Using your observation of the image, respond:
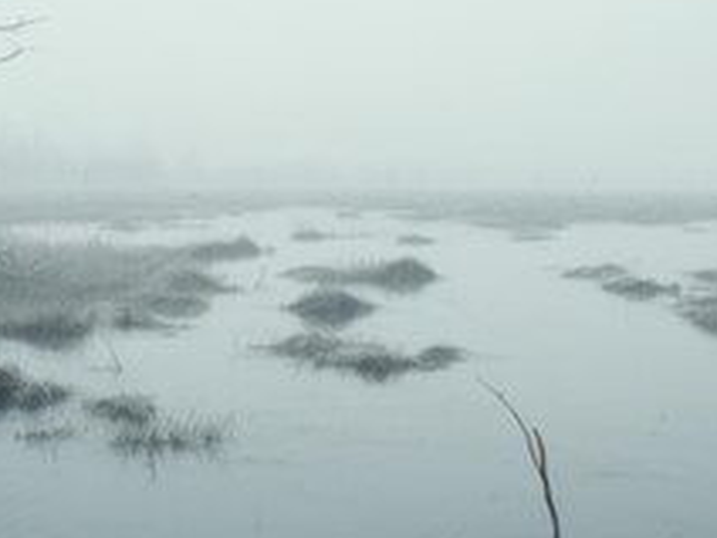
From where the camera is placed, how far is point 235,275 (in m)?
40.2

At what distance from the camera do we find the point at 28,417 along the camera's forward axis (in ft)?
59.2

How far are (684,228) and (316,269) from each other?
123ft

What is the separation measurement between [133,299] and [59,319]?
201 inches

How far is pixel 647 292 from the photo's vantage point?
36014 mm

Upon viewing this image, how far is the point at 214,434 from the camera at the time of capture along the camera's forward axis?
1708 centimetres

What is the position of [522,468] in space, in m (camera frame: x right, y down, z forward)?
(2.18, 2.68, 16.11)

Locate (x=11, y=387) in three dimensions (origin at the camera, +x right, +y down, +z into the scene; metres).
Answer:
(-5.78, 1.96, 19.21)

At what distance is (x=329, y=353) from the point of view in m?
24.0

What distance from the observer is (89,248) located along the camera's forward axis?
143ft

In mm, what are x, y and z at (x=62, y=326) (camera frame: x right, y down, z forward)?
(-6718, 1294, 26140)

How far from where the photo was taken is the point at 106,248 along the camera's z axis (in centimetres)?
4445

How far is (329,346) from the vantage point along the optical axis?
24.5 m

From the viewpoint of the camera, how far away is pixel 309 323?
29099 millimetres
